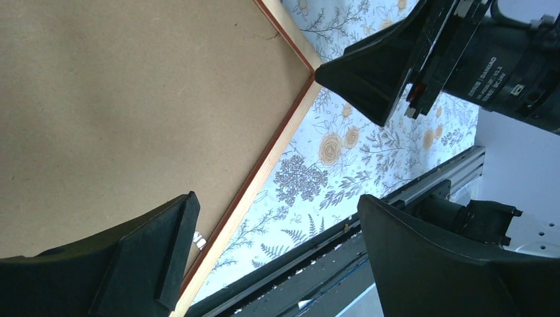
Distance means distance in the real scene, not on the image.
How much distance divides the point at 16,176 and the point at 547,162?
88.6 centimetres

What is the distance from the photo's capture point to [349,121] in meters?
0.363

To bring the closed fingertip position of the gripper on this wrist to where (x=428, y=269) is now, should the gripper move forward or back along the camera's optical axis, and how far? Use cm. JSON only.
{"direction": "back", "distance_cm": 7.0}

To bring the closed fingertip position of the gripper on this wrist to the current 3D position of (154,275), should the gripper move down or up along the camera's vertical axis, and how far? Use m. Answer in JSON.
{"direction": "down", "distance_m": 0.021}

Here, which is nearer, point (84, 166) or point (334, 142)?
point (84, 166)

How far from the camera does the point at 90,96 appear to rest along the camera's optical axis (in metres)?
0.181

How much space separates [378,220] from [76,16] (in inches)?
8.08

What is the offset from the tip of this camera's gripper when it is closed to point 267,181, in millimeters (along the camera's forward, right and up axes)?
(151, -12, -3)

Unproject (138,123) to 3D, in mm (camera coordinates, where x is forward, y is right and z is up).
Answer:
(202, -102, 27)

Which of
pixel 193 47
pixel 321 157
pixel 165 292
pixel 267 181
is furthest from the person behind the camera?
pixel 321 157

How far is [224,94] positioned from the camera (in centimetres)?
23.9

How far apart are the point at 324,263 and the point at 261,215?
14.4 cm

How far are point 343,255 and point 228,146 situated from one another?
26.0 cm

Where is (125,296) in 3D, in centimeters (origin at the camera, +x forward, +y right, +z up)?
(8.1, -4.5, -3.9)

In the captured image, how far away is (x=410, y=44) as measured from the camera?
19.1 centimetres

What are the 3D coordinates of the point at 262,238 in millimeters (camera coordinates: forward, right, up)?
(312, -21, -85)

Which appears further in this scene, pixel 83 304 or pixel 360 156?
pixel 360 156

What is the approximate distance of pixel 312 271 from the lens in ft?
1.238

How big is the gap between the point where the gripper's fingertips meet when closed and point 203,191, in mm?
116

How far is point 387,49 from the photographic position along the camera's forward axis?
20.3 centimetres

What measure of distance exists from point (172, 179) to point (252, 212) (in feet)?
0.325

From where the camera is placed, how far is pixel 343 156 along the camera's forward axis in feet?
1.215

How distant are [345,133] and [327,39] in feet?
0.378

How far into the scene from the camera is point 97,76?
0.181 meters

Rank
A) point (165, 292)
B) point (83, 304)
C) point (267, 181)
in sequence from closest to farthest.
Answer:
1. point (83, 304)
2. point (165, 292)
3. point (267, 181)

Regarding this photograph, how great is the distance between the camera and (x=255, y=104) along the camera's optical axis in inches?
10.21

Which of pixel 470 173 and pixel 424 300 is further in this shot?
pixel 470 173
